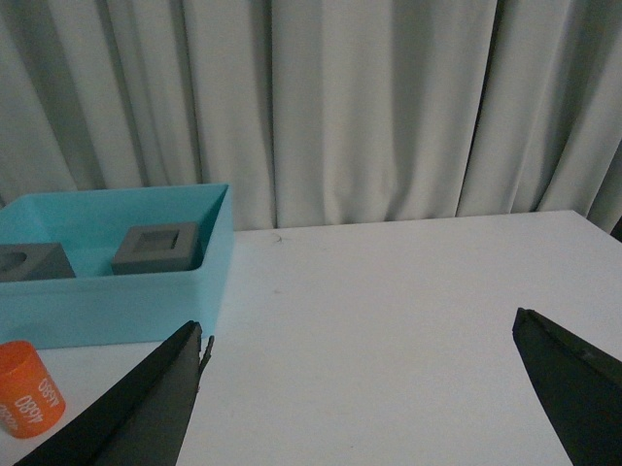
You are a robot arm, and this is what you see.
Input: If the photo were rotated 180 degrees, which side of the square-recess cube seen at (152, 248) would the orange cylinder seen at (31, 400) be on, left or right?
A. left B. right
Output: B.
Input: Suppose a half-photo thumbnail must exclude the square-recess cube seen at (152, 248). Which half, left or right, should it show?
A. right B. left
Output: A.
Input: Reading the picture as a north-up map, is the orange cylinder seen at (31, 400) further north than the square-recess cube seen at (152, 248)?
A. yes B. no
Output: B.
